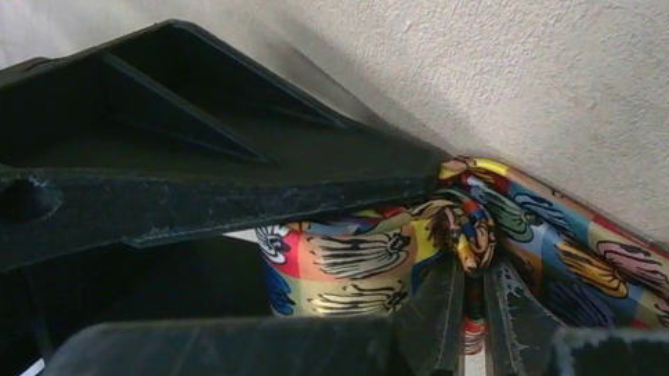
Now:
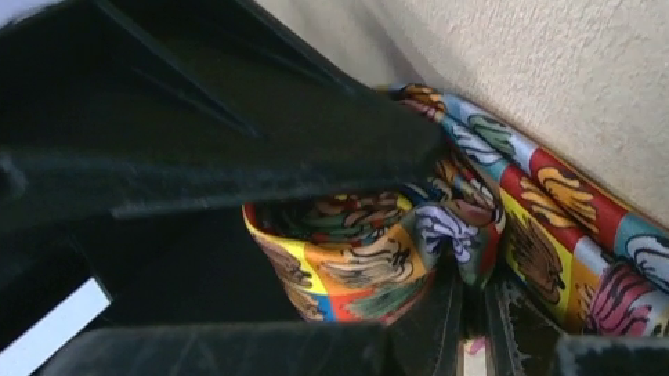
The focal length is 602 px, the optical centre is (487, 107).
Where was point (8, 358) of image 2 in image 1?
out of view
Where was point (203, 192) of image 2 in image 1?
moved
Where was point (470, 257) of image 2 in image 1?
moved
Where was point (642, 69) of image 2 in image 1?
[613, 33]
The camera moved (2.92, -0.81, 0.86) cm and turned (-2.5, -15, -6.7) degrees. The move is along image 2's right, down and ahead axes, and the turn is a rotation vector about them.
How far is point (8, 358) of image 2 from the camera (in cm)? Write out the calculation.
Same point in image 1: out of view, so can't triangulate
Estimated depth ~ 15.8 cm
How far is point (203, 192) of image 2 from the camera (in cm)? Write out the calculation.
Same point in image 1: it moved, so can't triangulate
Estimated depth ~ 12.0 cm
